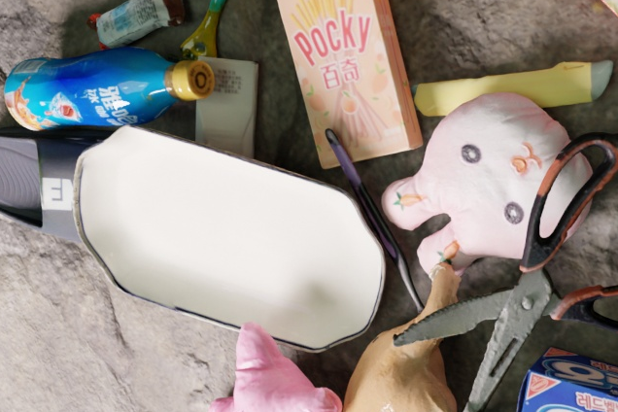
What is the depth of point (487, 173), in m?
0.62
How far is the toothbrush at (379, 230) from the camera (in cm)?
68.8
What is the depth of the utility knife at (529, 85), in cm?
63.9
